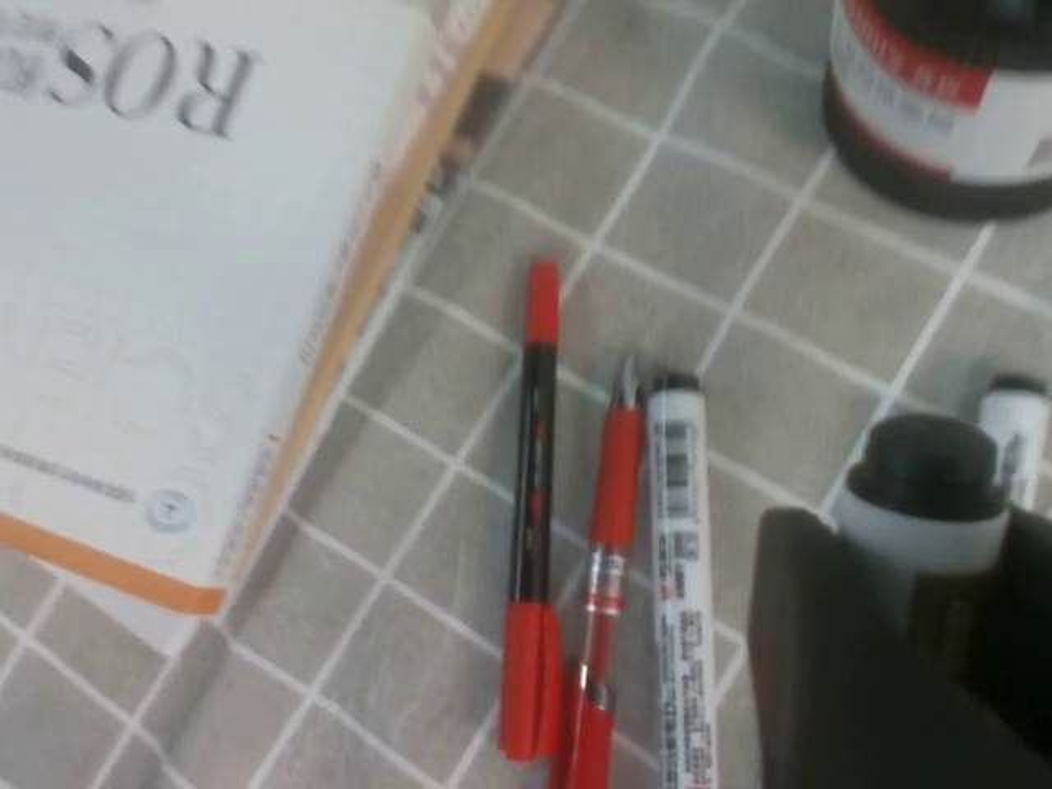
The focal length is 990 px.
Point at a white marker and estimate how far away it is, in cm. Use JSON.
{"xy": [684, 620], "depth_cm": 25.9}
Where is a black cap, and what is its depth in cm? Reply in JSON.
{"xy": [944, 489], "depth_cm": 10.2}
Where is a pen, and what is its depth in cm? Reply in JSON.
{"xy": [531, 682], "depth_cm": 26.8}
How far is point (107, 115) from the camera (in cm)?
31.6
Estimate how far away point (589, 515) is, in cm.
28.5
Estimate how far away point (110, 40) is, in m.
0.323
